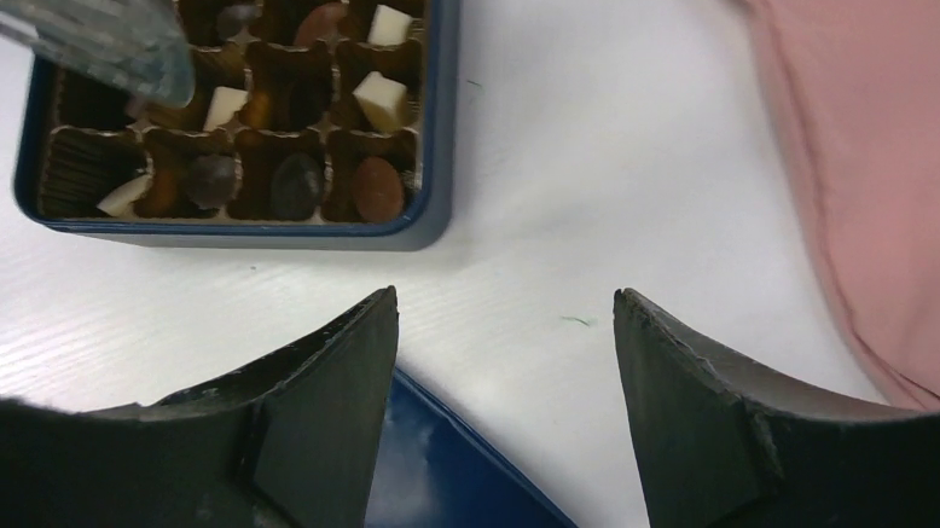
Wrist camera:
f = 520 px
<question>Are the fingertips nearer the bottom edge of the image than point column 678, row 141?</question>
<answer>Yes.</answer>
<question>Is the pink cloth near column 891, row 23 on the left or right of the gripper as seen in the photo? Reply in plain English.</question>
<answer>Horizontally, the pink cloth near column 891, row 23 is offset from the gripper to the right.</answer>
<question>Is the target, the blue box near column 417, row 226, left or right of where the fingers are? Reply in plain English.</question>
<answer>The blue box near column 417, row 226 is positioned to the gripper's left.</answer>
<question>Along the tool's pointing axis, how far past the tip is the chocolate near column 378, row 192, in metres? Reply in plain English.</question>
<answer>Along where the gripper points, the separation between its tips and the chocolate near column 378, row 192 is 0.096 metres.</answer>
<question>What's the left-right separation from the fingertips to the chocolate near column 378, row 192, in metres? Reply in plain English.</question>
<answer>The left/right gap between the gripper fingers and the chocolate near column 378, row 192 measures 0.062 metres left.</answer>
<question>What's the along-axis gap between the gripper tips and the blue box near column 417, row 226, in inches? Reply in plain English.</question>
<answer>Looking down the gripper's axis, the fingertips are behind the blue box near column 417, row 226 by 2.6 inches.</answer>
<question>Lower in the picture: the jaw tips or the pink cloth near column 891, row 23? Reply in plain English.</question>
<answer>In the picture, the jaw tips appear lower than the pink cloth near column 891, row 23.</answer>
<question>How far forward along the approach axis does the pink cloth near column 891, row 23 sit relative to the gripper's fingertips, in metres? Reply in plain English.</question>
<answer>Only counting the approach direction, the pink cloth near column 891, row 23 is forward of the fingertip plane by 0.162 metres.</answer>
